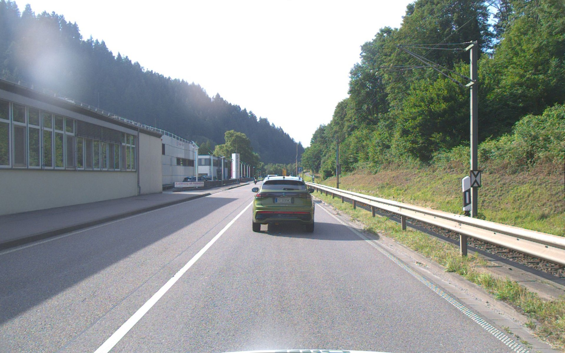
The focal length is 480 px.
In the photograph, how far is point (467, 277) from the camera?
6984 mm

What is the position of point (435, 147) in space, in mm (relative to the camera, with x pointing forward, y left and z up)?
(44241, -13767, 2327)

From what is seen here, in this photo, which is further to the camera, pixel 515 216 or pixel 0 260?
pixel 515 216

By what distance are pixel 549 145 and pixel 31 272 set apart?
2591 centimetres

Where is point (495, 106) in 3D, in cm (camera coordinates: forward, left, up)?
(4444, -1952, 601)

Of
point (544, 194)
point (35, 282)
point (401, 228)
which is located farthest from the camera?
point (544, 194)

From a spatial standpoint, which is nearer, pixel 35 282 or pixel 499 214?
pixel 35 282

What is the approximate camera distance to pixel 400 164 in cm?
5601

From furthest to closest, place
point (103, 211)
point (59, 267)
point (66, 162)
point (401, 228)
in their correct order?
point (66, 162) → point (103, 211) → point (401, 228) → point (59, 267)

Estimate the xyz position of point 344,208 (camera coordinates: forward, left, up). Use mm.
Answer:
(20884, -2520, -1473)

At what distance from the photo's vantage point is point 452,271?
24.6 feet

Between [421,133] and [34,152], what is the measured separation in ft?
115

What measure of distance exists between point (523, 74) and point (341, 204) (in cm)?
3326

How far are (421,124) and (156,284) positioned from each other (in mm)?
41226

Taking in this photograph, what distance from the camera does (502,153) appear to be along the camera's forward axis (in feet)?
94.7

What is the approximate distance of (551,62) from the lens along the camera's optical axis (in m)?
42.7

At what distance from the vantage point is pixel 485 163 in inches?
1312

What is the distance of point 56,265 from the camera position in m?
7.96

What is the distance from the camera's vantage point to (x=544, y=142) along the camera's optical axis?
88.1ft

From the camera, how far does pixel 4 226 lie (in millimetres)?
12216

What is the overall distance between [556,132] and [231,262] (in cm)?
2460

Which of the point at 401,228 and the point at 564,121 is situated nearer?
the point at 401,228

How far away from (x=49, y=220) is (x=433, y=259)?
11.1 meters
